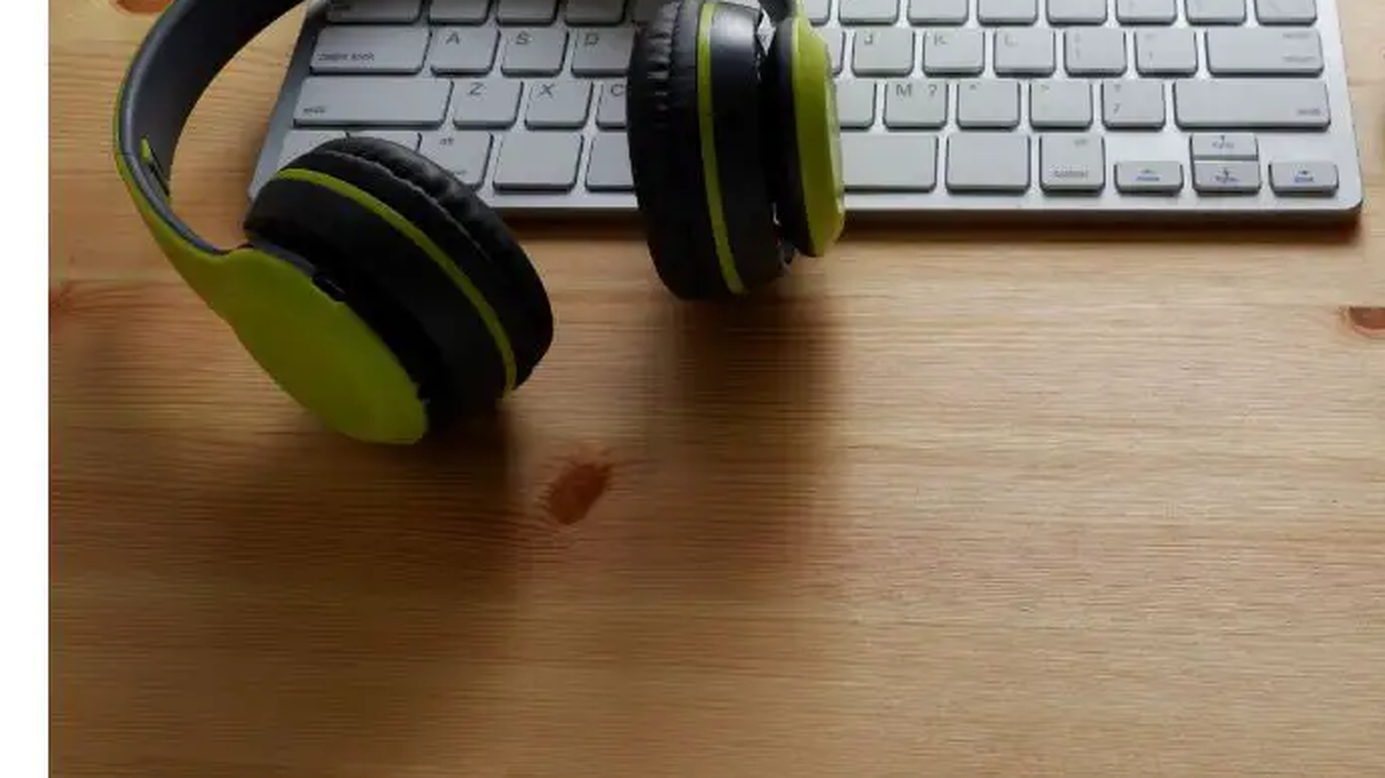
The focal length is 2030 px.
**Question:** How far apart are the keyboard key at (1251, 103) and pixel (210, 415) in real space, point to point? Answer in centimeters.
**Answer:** approximately 27.4 cm

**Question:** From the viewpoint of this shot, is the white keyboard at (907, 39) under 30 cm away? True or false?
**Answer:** false

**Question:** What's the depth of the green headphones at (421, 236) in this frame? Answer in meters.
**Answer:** approximately 0.432 m

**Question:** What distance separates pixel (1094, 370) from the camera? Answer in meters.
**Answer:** approximately 0.486 m

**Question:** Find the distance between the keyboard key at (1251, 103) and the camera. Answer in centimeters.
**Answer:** approximately 53.8 cm

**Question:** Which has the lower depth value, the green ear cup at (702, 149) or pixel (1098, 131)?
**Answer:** the green ear cup at (702, 149)

